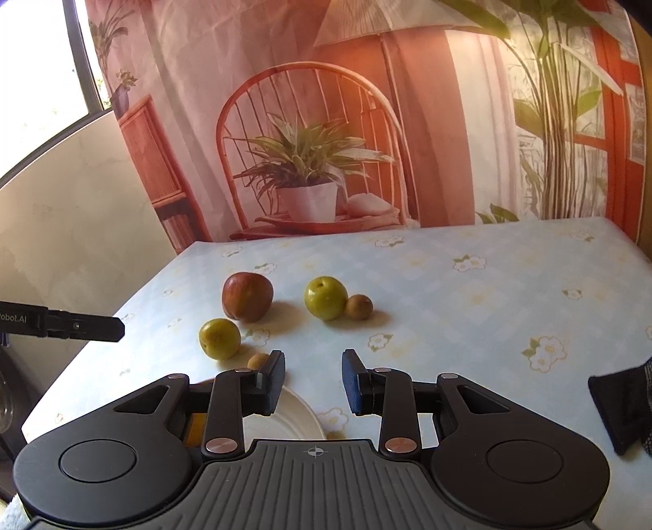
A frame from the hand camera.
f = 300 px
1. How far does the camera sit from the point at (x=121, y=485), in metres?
0.037m.
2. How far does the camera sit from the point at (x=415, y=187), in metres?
0.515m.
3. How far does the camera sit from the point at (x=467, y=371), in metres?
0.226m.
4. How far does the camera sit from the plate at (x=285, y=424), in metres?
0.229m.
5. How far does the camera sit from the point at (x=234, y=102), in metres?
0.527m.
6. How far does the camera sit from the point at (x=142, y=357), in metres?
0.374m.
